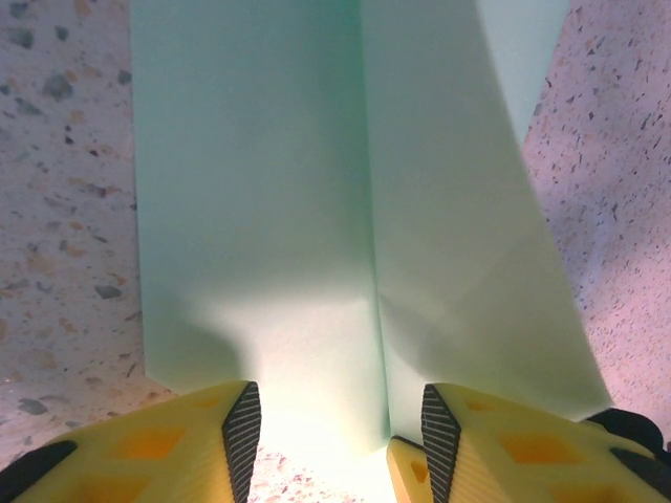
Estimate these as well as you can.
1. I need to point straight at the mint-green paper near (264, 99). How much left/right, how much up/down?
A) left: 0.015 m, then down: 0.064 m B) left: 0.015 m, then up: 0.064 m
B) left: 0.015 m, then up: 0.064 m
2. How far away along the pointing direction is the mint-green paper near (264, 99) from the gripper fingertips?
0.012 m
